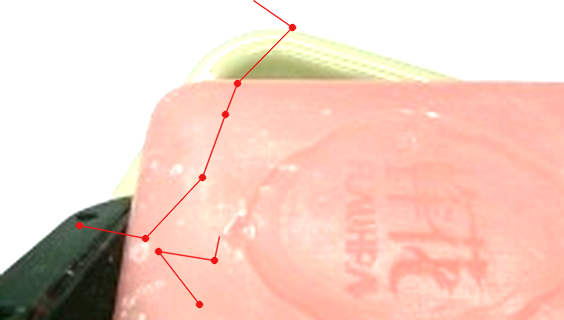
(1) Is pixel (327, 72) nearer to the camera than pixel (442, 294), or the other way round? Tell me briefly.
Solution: Pixel (442, 294) is closer.
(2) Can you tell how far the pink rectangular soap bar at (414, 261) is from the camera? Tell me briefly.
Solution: It's about 71 mm away.
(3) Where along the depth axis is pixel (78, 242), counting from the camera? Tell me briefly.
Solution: Looks like 83 mm.
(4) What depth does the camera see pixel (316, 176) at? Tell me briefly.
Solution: 79 mm from the camera.
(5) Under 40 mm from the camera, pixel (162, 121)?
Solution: no
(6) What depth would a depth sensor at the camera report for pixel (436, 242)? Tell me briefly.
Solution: Close to 72 mm.
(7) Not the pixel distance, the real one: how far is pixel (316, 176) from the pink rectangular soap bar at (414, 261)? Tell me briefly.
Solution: Looks like 17 mm.
